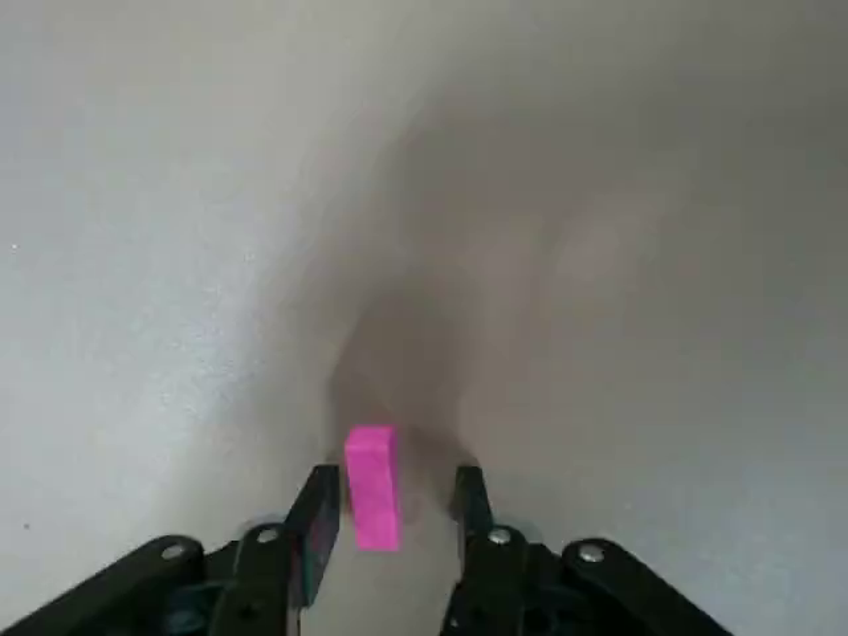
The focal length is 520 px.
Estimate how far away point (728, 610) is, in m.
0.159
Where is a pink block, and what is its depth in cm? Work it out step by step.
Position in the image: (372, 444)
Opposite edges: (369, 425), (376, 550)
Apparent size = √((376 - 369)² + (550 - 425)²) = 125 px
True size ≈ 3.7 cm
Depth = focal length · true size / apparent size = 520 · 3.7 / 125 = 15.4 cm
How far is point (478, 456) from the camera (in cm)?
15.5
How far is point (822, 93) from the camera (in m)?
0.129
